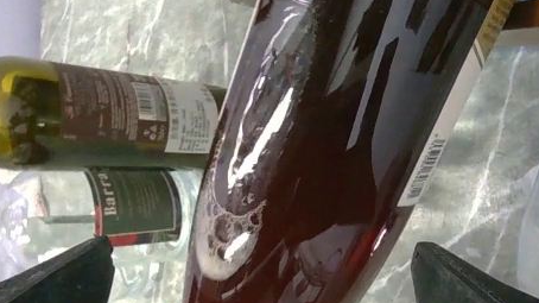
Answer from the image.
**Is the gripper currently left of the wine bottle at column 42, row 114?
1: No
2: Yes**
1

**Picture the gripper moving 30 centimetres forward the way it points: would its fingertips end up past the wine bottle at column 42, row 114?
1: No
2: Yes**
2

